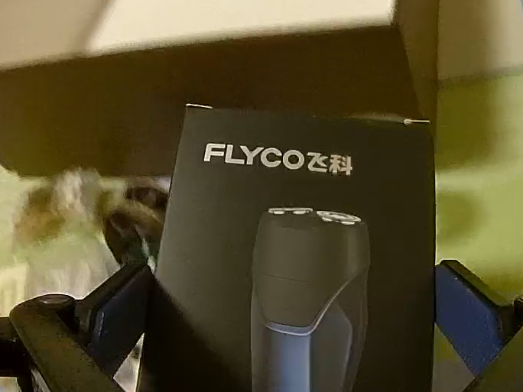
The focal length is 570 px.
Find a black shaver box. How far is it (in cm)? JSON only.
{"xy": [294, 260], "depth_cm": 11.8}
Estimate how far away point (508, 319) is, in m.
0.095
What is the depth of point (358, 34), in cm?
25.2
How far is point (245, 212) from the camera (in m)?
0.130
